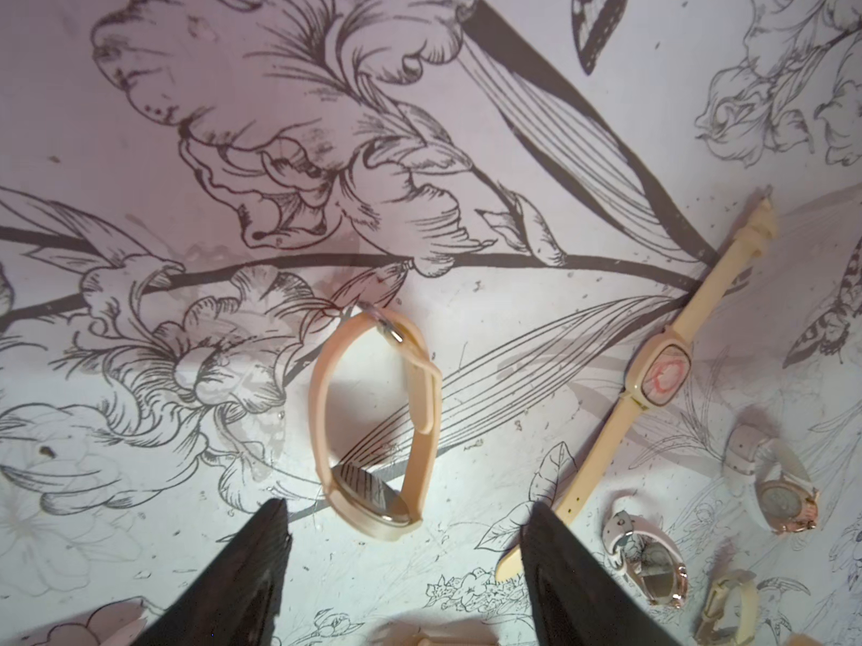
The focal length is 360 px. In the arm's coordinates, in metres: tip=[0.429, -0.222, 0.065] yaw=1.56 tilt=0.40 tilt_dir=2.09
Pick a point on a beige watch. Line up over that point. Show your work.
Beige watch: at (373, 425)
Spot straight below the gripper: (364, 419)
Offset right in the image ≈ 0.003 m
Offset up in the image ≈ -0.003 m
Image right, in the arm's axes = (cos(yaw), sin(yaw)) = (cos(1.56), sin(1.56)) = (0.011, 1.000)
Image up, in the arm's axes = (-sin(yaw), cos(yaw)) = (-1.000, 0.011)
Move = offset right × image right + offset up × image up = 0.003 × (0.011, 1.000) + (-0.003) × (-1.000, 0.011) = (0.003, 0.003) m
New position = tip + move = (0.429, -0.222) + (0.003, 0.003) = (0.432, -0.219) m
Distance to move = √(0.003² + 0.003²) = 0.004 m
Lined up before the move (within 0.02 m)? 0.004 < 0.02, so yes
